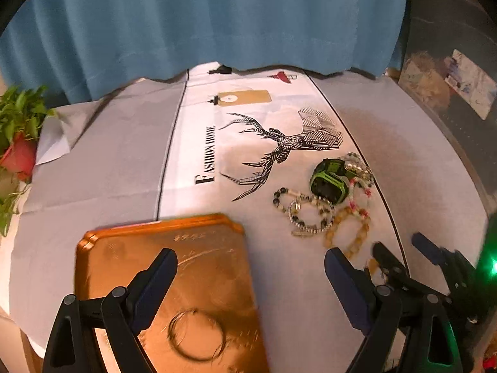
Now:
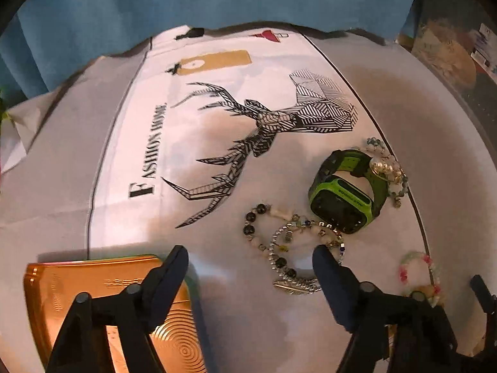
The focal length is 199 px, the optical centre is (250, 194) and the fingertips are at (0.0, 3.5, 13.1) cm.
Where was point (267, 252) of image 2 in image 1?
[287, 213]
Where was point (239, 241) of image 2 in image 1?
[270, 207]
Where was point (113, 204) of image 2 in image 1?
[181, 188]
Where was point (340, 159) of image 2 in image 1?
[327, 163]
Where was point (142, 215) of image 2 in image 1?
[206, 194]
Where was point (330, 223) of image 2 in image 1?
[322, 197]
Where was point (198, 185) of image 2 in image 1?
[245, 177]
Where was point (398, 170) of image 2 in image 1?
[365, 169]
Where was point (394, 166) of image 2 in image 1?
[362, 167]
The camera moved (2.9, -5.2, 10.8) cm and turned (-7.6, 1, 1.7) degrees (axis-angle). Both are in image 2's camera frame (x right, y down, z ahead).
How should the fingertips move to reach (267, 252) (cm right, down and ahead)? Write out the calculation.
Match in image 1: (287, 213)
Lens distortion: small
Corrected for the turn = (287, 213) rotated by (7.6, -1, -1.7) degrees = (283, 185)
Parallax in y = 185 - 252 = -67 px
Pixels from centre = 185 - 194 = -9 px
Depth = (focal length * move down - pixels from centre * move ahead) / parallax = (199 * (-5.2) - (-9) * 10.8) / (-67) = (-1034.8 - (-97.2)) / (-67) = -937.6 / (-67) = 14.0 cm
Right of the camera = (x - centre x) * depth / focal length = (267 - 250) * 14.0 / 199 = 1.2 cm
Down from the camera = (y - centre y) * depth / focal length = (252 - 194) * 14.0 / 199 = 4.1 cm
Offset = (right, down, depth) - fingertips = (1.2, 4.1, 14.0) - (0.0, 3.5, 13.1) = (1.2, 0.6, 0.9) cm
Between the fingers? maybe
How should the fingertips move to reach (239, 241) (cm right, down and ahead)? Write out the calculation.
Match in image 1: (270, 207)
Lens distortion: small
Corrected for the turn = (270, 207) rotated by (7.6, -1, -1.7) degrees = (266, 180)
Parallax in y = 180 - 241 = -61 px
Pixels from centre = 180 - 194 = -14 px
Depth = (focal length * move down - pixels from centre * move ahead) / parallax = (199 * (-5.2) - (-14) * 10.8) / (-61) = (-1034.8 - (-151.2)) / (-61) = -883.6 / (-61) = 14.5 cm
Right of the camera = (x - centre x) * depth / focal length = (239 - 250) * 14.5 / 199 = -0.8 cm
Down from the camera = (y - centre y) * depth / focal length = (241 - 194) * 14.5 / 199 = 3.4 cm
Offset = (right, down, depth) - fingertips = (-0.8, 3.4, 14.5) - (0.0, 3.5, 13.1) = (-0.8, -0.1, 1.4) cm
Between the fingers? maybe
